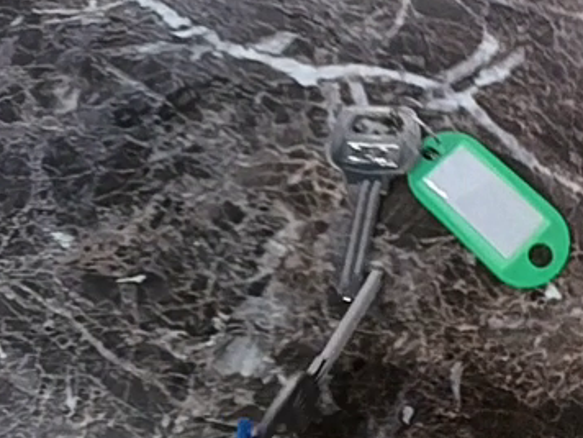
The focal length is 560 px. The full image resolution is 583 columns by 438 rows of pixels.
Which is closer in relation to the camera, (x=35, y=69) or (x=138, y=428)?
(x=138, y=428)

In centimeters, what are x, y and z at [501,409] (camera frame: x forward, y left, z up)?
(11.9, -4.9, -4.4)

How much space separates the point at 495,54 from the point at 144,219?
0.112m

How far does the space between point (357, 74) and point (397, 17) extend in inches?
0.97

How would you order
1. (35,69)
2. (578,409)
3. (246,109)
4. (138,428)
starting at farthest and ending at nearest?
(35,69)
(246,109)
(138,428)
(578,409)

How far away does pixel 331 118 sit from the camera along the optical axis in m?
0.156

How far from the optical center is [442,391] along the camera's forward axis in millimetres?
124

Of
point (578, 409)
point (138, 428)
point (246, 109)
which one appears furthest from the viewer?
point (246, 109)

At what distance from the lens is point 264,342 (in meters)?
0.137

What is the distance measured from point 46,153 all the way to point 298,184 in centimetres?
8.9

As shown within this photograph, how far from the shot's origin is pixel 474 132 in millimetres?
145

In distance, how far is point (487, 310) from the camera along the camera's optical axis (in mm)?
128

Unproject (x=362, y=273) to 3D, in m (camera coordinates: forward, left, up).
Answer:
(0.138, -0.018, -0.013)

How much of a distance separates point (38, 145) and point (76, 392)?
0.087 metres

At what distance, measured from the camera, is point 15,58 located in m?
0.199

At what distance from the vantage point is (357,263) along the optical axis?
0.139 m

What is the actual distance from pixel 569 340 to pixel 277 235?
0.078 m

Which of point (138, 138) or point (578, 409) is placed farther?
point (138, 138)

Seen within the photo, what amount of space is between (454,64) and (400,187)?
0.136 feet

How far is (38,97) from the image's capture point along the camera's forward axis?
0.187 m

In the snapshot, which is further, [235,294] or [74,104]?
[74,104]

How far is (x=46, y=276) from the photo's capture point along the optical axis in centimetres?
15.8

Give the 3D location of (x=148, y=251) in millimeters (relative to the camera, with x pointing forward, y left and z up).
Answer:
(154, 40, -9)
